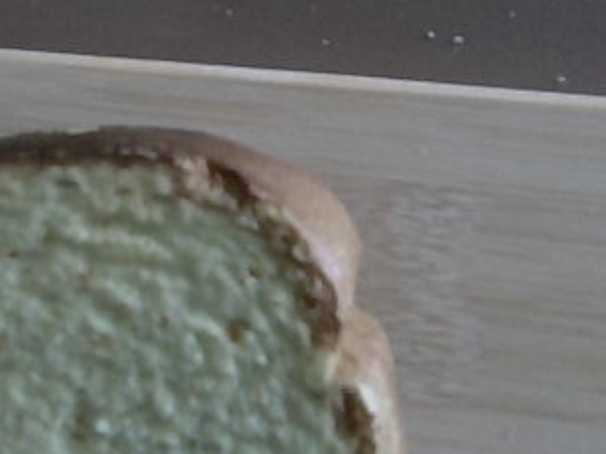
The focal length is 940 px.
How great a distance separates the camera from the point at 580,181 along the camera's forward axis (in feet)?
0.517

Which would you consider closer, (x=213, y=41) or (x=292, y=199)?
(x=292, y=199)

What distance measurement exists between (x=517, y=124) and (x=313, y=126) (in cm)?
3.4

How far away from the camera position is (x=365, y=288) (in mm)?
162

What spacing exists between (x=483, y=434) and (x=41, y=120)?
94mm

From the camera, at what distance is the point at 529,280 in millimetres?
160

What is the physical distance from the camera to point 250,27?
0.175 m

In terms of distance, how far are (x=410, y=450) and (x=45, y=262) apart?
0.231ft

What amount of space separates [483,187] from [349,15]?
0.136 ft

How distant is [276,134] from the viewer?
16.1 centimetres

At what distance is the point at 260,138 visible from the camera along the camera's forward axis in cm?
16.1

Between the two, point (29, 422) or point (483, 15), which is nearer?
point (29, 422)

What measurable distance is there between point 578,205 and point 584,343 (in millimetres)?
23

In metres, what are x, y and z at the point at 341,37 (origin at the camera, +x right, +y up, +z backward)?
(0.007, 0.035, -0.174)

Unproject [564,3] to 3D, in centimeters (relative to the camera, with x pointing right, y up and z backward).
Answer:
(4.7, 4.0, -16.9)

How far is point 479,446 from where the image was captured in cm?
16.5

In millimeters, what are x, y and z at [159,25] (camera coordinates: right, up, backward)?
(-28, 39, -177)

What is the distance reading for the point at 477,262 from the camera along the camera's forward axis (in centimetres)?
16.0

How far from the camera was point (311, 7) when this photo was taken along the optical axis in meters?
0.173

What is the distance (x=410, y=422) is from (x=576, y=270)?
0.125 feet
